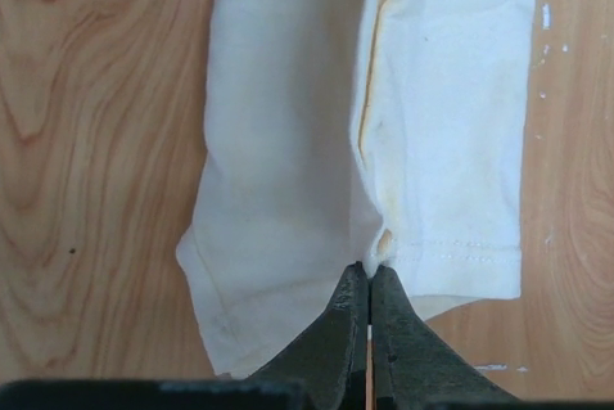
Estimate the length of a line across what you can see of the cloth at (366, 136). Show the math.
Real span ≈ 10.7 cm
Edge pixels: (205, 126), (521, 146)
Span in the image = √((521 − 205)² + (146 − 126)²) = 317 px
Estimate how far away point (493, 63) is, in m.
0.188
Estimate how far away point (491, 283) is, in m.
0.205
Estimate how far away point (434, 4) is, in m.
0.177
